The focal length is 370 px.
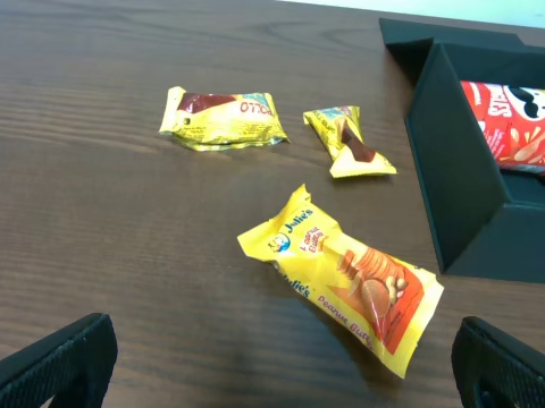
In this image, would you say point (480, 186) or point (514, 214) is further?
point (480, 186)

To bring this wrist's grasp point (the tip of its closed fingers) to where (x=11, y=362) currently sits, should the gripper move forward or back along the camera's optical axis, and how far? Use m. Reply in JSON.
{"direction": "back", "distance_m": 0.028}

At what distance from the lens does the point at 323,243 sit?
22.2 cm

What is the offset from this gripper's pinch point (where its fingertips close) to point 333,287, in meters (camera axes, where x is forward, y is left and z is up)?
(0.123, -0.035, -0.016)

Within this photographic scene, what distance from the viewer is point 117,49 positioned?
1.384 ft

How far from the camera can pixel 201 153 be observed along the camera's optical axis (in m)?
0.316

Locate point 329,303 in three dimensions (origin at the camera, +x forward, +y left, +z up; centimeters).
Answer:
(21.9, -3.4, -5.9)

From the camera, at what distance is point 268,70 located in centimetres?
40.9

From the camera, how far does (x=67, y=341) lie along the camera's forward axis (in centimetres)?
7.7

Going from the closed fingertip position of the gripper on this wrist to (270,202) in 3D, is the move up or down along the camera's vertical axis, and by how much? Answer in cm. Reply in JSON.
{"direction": "up", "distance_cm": 3.5}

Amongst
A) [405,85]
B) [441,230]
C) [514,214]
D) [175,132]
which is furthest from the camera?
[405,85]

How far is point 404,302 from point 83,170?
255mm

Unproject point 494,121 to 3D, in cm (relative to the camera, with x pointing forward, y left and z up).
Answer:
(26.6, -16.4, 6.1)

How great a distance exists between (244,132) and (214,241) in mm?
103

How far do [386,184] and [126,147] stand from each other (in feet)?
0.726

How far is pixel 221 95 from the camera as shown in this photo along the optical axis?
0.307 meters

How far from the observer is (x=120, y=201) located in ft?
0.911

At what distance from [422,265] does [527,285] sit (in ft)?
0.239

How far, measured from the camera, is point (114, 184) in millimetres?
288

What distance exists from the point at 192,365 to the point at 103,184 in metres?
0.159

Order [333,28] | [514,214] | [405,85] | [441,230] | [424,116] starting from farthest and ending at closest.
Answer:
[333,28] → [405,85] → [424,116] → [441,230] → [514,214]

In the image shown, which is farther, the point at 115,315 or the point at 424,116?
the point at 424,116

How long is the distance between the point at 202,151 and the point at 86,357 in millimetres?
248

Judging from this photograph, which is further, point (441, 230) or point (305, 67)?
point (305, 67)

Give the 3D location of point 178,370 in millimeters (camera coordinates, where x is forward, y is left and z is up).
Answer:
(203, 51, -91)

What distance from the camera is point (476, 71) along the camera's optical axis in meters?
0.317

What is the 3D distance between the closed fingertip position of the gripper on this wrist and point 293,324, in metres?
0.134
